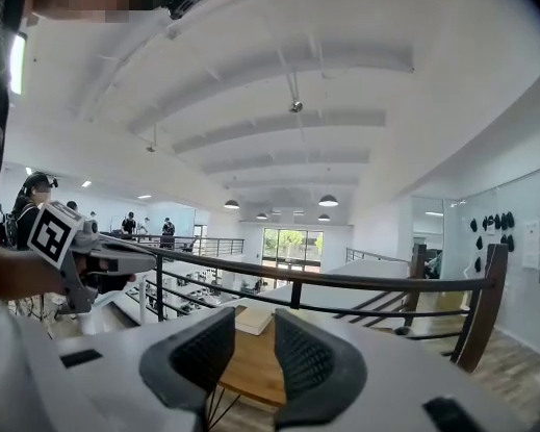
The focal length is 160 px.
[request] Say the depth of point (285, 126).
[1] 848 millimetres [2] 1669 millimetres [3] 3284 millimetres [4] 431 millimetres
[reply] 3
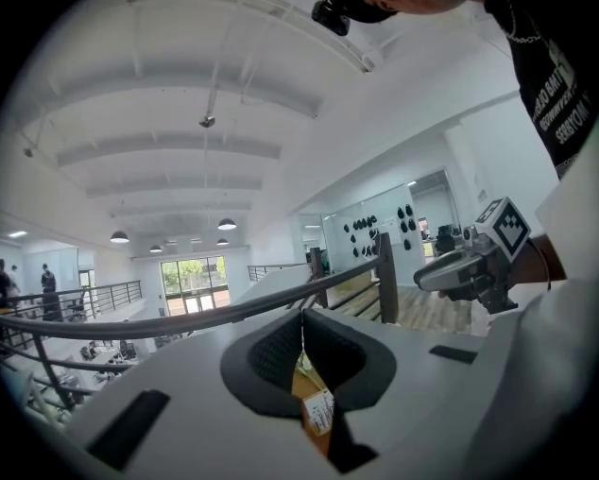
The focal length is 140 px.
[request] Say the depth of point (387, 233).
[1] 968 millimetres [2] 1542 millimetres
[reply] 2
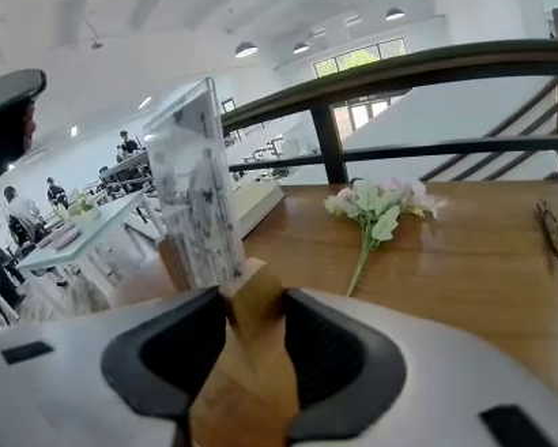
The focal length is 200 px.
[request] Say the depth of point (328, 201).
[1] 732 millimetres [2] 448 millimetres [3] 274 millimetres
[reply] 2
